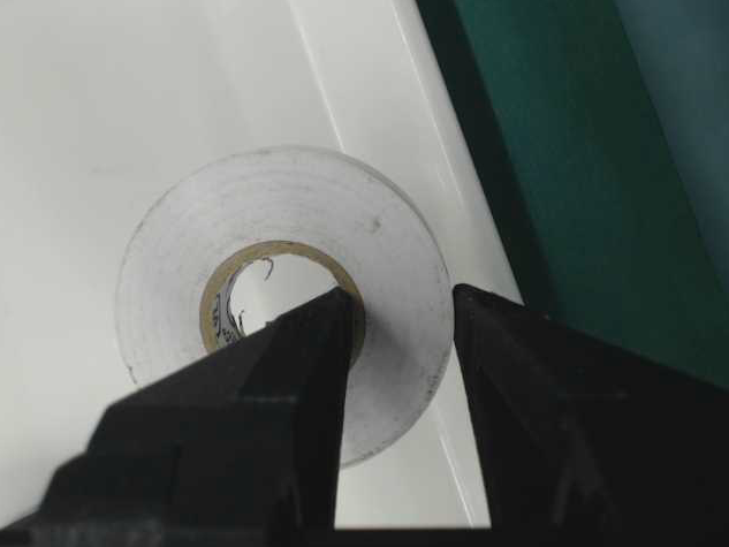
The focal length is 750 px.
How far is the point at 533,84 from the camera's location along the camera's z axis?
275 millimetres

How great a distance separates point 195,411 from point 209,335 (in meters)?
0.080

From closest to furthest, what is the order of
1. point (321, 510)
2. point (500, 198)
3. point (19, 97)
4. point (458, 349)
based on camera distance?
point (321, 510) < point (458, 349) < point (19, 97) < point (500, 198)

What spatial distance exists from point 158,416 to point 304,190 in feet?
0.277

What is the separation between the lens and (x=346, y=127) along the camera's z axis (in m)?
0.251

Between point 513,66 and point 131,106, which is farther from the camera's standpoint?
point 513,66

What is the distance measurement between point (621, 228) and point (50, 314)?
199 mm

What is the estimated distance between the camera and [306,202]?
16.1cm

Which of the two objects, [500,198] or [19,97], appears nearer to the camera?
[19,97]

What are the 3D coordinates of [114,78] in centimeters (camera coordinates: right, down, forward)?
(-8.0, -6.3, 24.1)

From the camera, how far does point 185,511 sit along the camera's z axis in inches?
3.04

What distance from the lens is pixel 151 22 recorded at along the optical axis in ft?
0.806

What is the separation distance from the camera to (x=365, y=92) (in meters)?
0.243

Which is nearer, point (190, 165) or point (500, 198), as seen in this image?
point (190, 165)

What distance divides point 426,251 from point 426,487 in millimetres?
111

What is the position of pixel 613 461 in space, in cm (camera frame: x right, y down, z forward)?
(2.6, 1.9, 7.7)

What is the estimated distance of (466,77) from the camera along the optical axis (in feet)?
0.881

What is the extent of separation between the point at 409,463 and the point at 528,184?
0.107 meters

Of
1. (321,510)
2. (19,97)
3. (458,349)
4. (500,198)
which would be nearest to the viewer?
(321,510)

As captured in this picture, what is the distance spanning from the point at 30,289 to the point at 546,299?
0.170 metres

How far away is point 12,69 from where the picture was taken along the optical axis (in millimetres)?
235

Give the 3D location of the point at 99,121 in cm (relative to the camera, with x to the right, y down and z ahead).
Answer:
(-8.4, -4.8, 23.8)

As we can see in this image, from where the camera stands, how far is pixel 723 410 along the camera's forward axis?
3.25 inches
